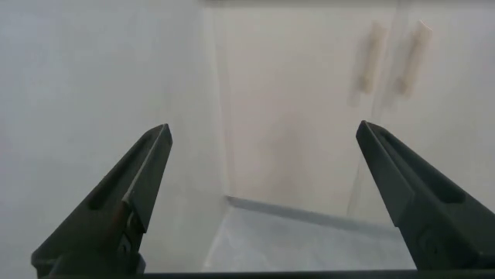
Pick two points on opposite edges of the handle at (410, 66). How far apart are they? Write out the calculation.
Actual span ≈ 14.4 cm
Edge pixels: (402, 90), (425, 25)
Span in pixels = sqrt((425 - 402)^2 + (90 - 25)^2) = 69 px
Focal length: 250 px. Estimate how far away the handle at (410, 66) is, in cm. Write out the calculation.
Depth = focal length * actual span / span in pixels = 250 * 14.4 / 69 = 52.2 cm
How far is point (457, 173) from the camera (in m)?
0.665
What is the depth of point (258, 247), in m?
0.900
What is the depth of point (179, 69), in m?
0.560
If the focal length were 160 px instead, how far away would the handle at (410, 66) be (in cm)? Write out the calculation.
Depth = focal length * actual span / span in pixels = 160 * 14.4 / 69 = 33.4 cm
